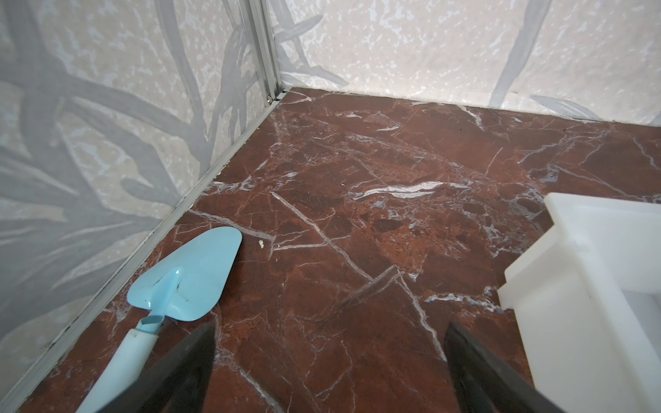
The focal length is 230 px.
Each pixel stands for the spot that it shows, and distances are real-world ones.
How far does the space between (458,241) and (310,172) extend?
0.554ft

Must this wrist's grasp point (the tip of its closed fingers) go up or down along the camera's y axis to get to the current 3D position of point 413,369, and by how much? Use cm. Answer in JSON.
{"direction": "down", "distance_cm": 5.1}

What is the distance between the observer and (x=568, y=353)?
0.118 metres

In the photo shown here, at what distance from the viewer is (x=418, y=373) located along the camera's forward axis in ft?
0.500

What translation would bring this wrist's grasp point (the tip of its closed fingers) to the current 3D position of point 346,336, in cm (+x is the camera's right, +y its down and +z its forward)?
(1.3, 3.8, 7.4)

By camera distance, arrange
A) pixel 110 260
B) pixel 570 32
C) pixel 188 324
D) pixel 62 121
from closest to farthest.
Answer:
1. pixel 188 324
2. pixel 62 121
3. pixel 110 260
4. pixel 570 32

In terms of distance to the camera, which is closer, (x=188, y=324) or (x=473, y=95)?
(x=188, y=324)

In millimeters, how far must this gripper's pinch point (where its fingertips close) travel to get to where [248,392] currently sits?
100

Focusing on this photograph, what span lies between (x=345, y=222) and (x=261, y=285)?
0.306ft

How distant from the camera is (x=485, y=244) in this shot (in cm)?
20.6

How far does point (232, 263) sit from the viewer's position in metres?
0.193

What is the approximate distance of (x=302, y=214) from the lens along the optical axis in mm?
238

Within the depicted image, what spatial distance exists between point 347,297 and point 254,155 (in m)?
0.209

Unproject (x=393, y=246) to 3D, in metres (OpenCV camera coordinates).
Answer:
(0.059, 0.034, 0.211)

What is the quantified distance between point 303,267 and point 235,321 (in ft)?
0.211

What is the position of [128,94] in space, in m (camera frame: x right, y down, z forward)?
(-0.213, -0.111, 0.244)

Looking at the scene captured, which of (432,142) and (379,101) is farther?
(379,101)

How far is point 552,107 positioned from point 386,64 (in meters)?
0.259

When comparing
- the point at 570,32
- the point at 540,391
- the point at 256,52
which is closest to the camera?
the point at 540,391

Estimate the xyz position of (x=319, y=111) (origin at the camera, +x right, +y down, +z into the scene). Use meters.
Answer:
(-0.015, -0.137, 0.359)

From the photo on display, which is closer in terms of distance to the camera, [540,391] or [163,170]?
[540,391]

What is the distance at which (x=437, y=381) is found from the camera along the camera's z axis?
0.489 feet

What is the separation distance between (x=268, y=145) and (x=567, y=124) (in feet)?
1.312

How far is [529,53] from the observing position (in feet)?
1.046

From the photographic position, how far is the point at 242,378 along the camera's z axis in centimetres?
15.6

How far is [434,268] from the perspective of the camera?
196 mm

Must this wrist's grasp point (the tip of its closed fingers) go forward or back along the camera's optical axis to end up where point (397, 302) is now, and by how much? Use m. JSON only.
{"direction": "forward", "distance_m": 0.086}
